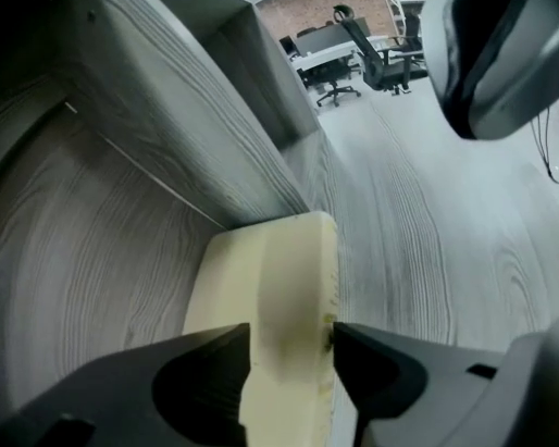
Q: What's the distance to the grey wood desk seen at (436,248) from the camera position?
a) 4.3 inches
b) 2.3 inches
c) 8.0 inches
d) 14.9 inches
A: a) 4.3 inches
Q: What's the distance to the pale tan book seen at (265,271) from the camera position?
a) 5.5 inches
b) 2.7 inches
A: a) 5.5 inches
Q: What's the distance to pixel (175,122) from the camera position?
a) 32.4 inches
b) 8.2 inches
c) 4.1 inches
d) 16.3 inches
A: c) 4.1 inches
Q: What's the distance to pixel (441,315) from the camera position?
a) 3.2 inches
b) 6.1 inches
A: a) 3.2 inches
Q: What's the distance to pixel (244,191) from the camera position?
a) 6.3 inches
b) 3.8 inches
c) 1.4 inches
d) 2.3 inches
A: a) 6.3 inches
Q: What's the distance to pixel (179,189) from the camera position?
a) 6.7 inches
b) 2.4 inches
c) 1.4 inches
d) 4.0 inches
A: a) 6.7 inches
